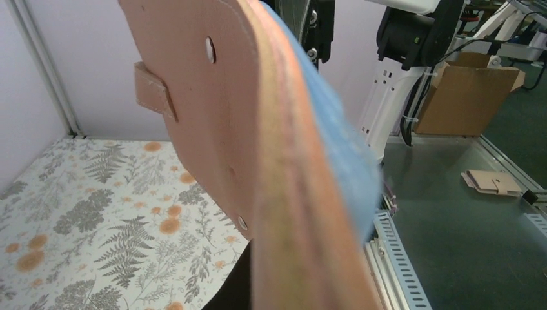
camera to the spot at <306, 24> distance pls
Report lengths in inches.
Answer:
5.5 inches
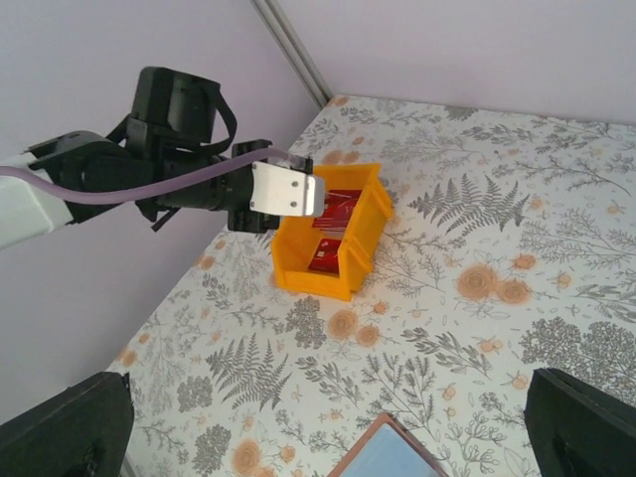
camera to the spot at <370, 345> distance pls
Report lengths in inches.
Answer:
20.0 inches
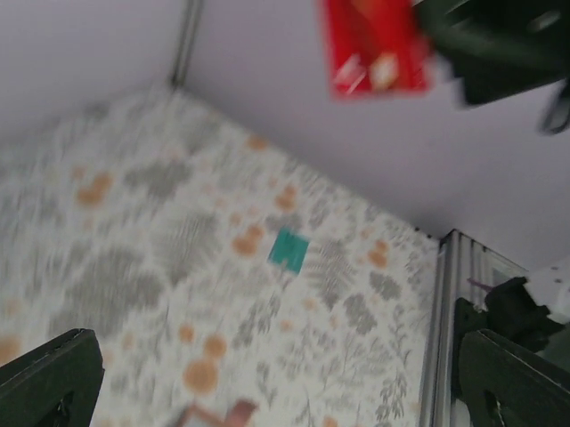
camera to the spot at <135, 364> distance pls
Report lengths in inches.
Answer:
16.4 inches
